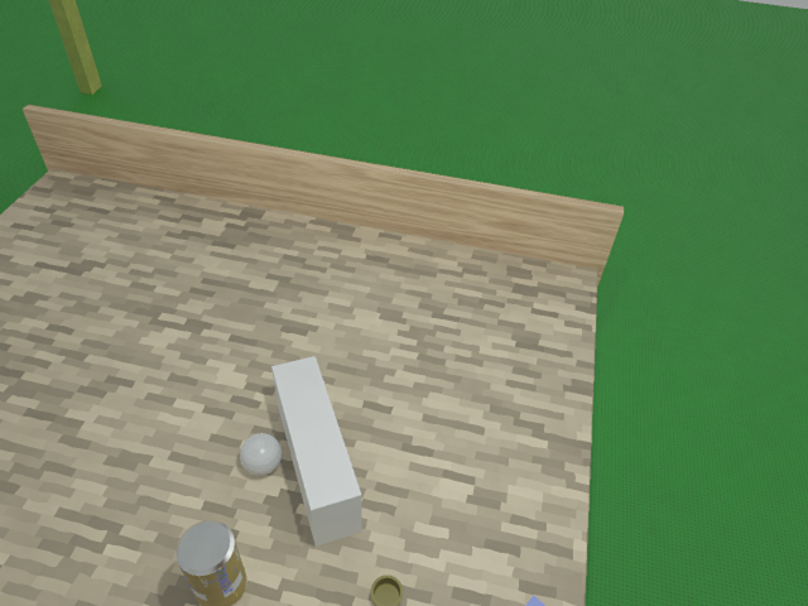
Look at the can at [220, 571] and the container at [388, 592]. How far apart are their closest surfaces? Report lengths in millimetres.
161 millimetres
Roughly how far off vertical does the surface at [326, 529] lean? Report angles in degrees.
0 degrees
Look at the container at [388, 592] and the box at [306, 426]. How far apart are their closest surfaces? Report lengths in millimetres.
73 millimetres
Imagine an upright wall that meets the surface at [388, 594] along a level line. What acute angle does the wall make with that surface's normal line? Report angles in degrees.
0 degrees
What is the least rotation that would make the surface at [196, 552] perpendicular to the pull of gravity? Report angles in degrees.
0 degrees
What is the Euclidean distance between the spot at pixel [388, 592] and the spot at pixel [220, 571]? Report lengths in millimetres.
223 millimetres
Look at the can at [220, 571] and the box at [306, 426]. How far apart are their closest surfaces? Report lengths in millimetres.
95 millimetres
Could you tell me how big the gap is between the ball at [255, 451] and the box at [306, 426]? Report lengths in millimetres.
13 millimetres
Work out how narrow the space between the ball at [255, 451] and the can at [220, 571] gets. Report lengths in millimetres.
115 millimetres
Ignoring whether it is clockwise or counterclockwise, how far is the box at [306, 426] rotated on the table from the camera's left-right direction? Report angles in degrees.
70 degrees
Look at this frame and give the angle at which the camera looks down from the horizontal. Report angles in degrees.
46 degrees
